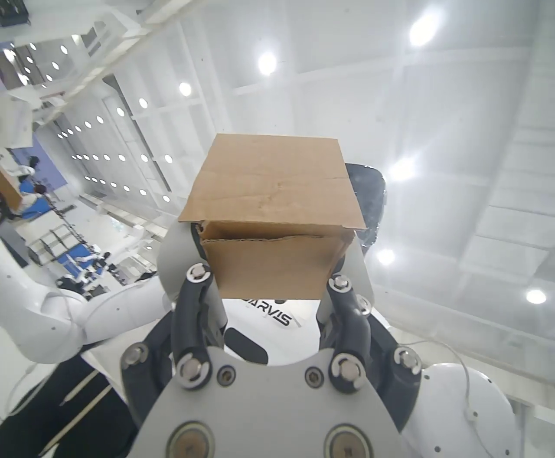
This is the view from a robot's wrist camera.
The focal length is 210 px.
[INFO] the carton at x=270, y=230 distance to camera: 9.6 centimeters
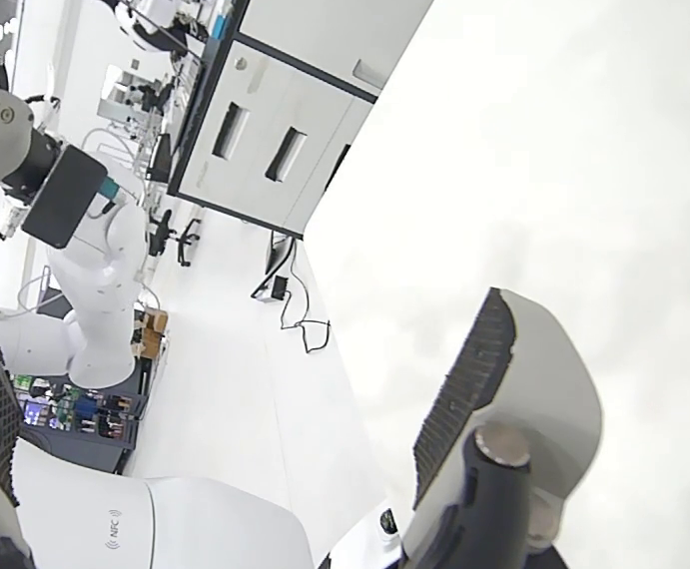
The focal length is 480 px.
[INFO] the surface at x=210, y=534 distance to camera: 43.8 centimeters
